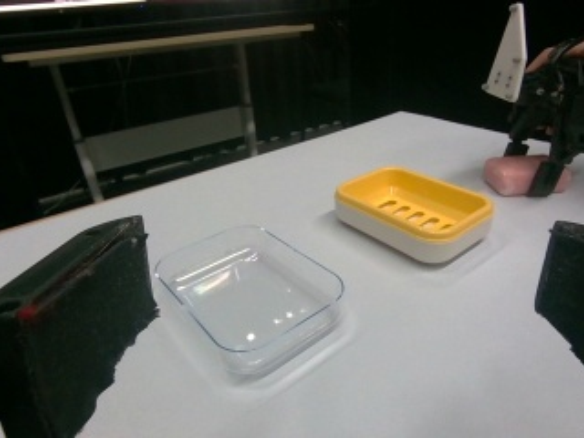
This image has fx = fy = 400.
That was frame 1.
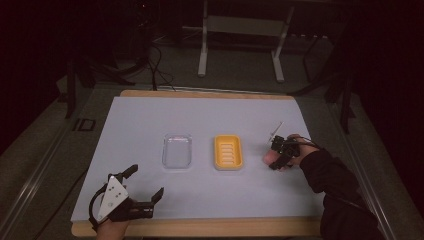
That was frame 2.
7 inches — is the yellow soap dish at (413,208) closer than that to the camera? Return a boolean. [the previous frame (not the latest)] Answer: false
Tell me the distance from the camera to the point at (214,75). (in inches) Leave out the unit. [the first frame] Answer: 89.1
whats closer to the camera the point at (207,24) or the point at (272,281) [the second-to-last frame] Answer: point at (272,281)
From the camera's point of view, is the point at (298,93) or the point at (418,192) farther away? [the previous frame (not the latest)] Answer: point at (298,93)
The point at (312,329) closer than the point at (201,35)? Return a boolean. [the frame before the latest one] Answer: true
